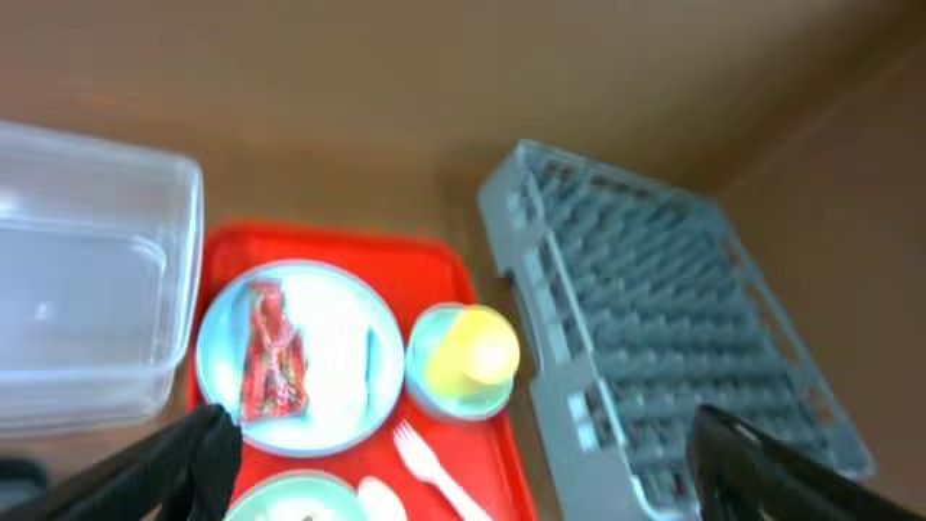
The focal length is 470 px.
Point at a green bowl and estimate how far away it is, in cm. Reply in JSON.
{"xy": [297, 492], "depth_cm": 34.9}
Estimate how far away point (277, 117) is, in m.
0.576
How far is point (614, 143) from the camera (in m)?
0.775
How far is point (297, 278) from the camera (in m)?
0.476
